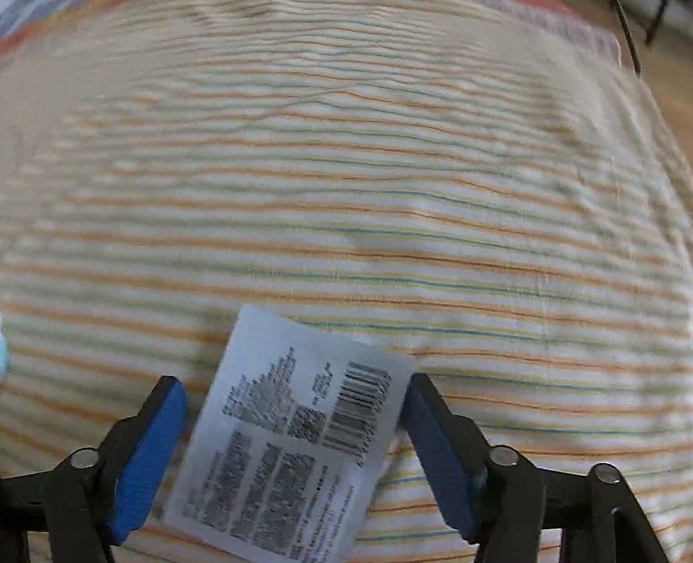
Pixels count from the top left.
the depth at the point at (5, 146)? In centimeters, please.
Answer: Approximately 16.1 cm.
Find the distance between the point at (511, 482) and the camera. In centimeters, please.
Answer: Approximately 6.8 cm.
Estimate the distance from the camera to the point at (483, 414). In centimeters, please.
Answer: Approximately 11.5 cm.
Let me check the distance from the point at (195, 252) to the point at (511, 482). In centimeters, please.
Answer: Approximately 12.5 cm.
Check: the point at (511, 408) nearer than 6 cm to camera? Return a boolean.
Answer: False
